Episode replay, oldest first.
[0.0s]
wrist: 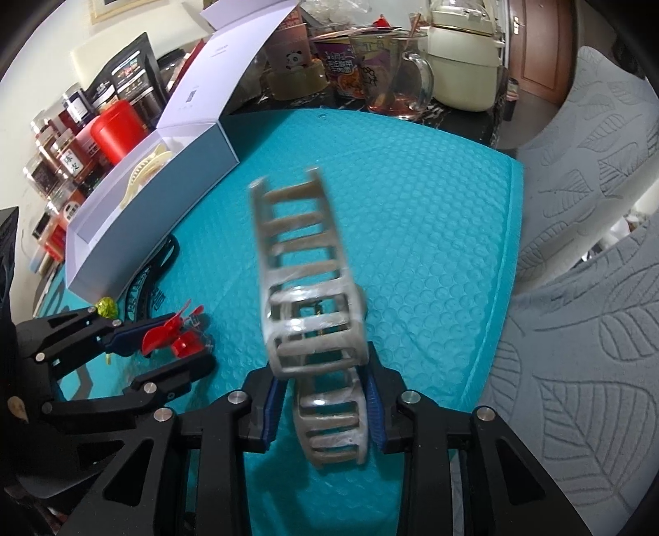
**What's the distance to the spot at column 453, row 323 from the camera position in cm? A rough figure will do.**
Around 11cm.

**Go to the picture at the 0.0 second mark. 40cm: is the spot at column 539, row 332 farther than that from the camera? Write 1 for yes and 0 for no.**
0

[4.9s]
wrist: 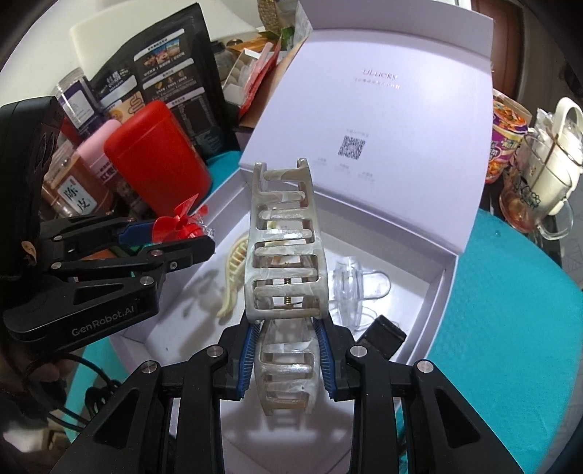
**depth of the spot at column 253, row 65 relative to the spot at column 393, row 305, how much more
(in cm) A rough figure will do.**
Depth difference is 7cm.

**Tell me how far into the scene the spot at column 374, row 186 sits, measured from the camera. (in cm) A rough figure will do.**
It's roughly 16cm from the lens.

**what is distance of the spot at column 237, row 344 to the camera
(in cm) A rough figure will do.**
About 8cm from the camera.

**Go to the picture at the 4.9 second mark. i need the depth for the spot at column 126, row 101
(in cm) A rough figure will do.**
Approximately 22cm.

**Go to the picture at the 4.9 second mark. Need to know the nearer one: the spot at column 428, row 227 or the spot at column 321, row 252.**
I'd say the spot at column 321, row 252.

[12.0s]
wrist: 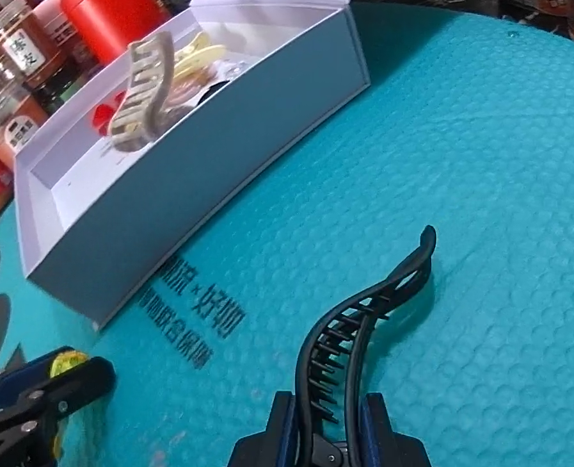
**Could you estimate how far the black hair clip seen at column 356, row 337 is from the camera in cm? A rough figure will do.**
The camera is 12cm from the black hair clip seen at column 356, row 337.

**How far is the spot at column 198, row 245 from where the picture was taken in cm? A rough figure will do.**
Around 21cm.

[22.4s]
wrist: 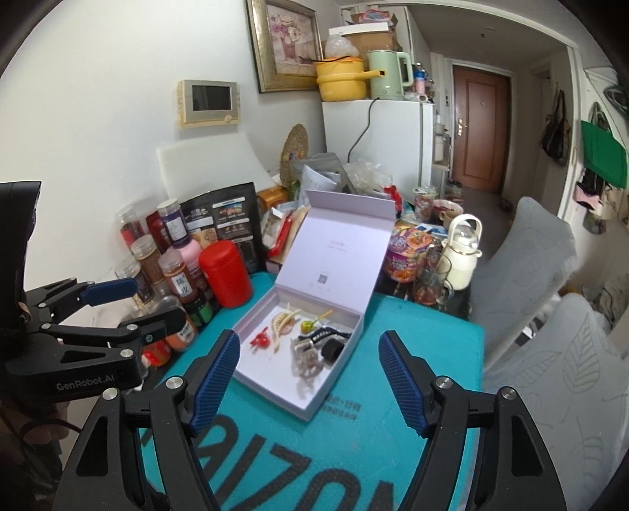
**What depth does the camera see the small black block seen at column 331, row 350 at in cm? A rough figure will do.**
About 43cm.

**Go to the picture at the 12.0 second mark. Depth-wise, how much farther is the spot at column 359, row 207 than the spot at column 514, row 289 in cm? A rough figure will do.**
By about 5cm.

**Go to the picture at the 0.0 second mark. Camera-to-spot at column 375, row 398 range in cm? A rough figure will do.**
I'd estimate 8cm.

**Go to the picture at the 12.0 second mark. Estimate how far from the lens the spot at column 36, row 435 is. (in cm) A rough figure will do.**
About 10cm from the camera.

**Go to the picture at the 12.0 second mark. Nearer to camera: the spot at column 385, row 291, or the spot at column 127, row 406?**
It looks like the spot at column 385, row 291 is nearer.

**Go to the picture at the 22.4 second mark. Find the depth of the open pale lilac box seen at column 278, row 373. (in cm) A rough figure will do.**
About 44cm from the camera.

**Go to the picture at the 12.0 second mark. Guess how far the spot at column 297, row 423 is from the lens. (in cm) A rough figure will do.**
I'd estimate 11cm.

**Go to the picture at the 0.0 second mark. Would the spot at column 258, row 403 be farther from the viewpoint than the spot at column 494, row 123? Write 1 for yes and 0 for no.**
0

